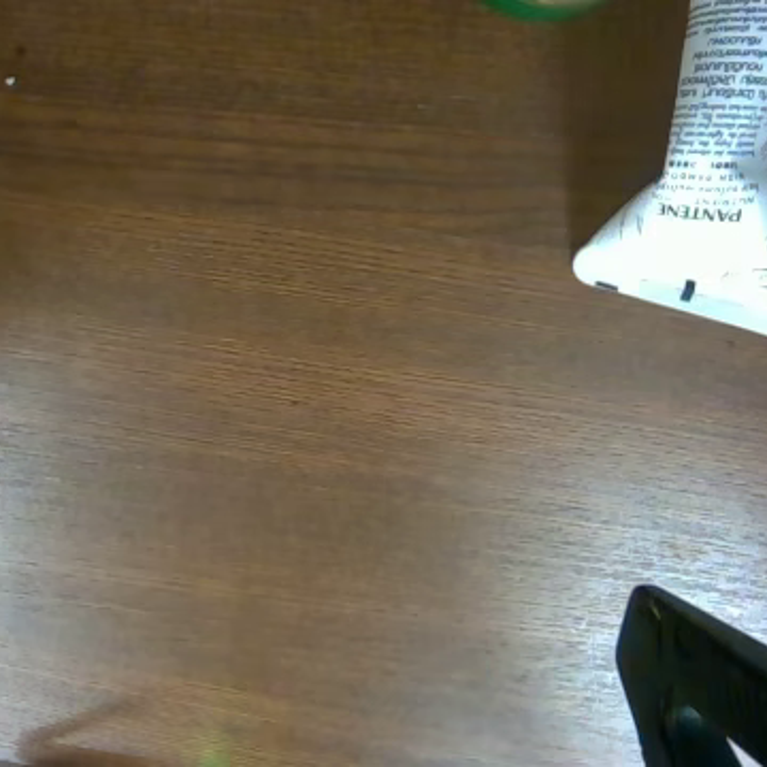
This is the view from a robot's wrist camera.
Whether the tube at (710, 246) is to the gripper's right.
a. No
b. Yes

b

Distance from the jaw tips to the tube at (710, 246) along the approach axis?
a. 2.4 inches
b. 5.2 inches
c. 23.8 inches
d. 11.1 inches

b

